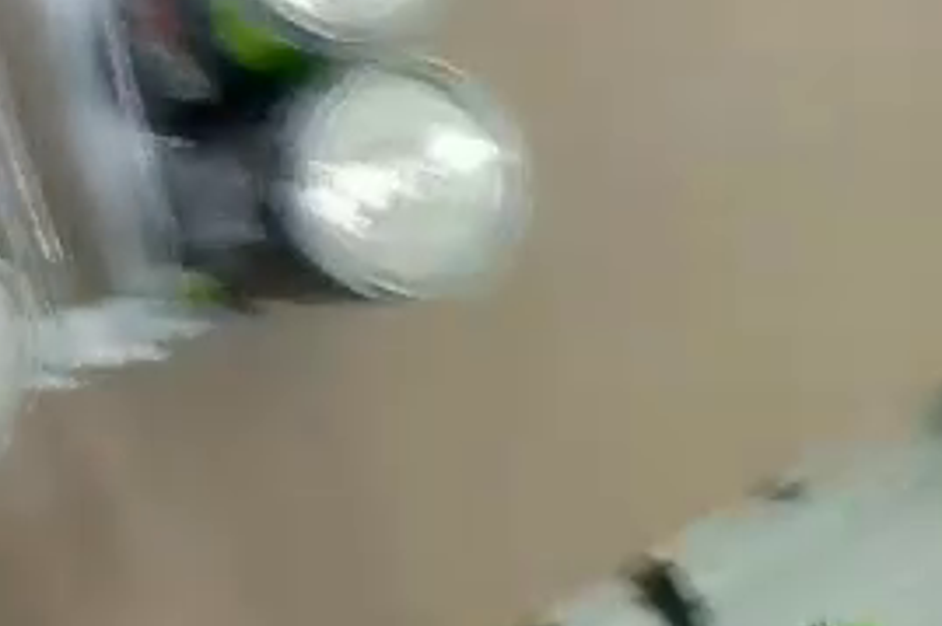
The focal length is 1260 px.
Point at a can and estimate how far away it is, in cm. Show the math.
Position in the image: (379, 187)
Edges: (346, 69), (351, 300)
Size in the image = sqrt((351 - 346)^2 + (300 - 69)^2) = 231 px
Actual size: about 5.2 cm
Depth = focal length * actual size / size in the image = 1260 * 5.2 / 231 = 28.4 cm
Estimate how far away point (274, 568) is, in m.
0.42
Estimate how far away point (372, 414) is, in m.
0.44
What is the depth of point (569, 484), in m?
0.47
